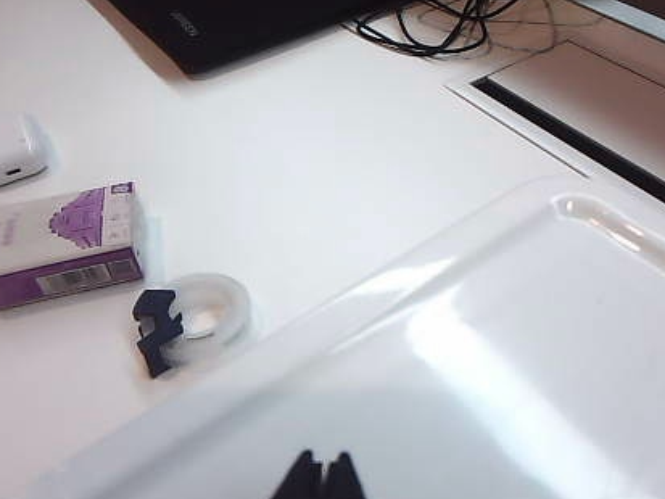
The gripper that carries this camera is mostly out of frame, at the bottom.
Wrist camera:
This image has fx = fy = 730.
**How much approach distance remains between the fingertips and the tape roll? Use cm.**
19.9 cm

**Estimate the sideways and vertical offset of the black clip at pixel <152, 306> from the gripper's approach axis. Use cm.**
left: 10.6 cm and down: 13.4 cm

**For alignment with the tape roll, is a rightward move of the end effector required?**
no

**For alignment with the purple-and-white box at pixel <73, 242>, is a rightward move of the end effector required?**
no

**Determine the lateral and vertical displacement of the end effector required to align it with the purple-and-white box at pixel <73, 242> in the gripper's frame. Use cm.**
left: 15.1 cm and down: 12.1 cm

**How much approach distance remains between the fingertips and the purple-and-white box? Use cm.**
22.5 cm

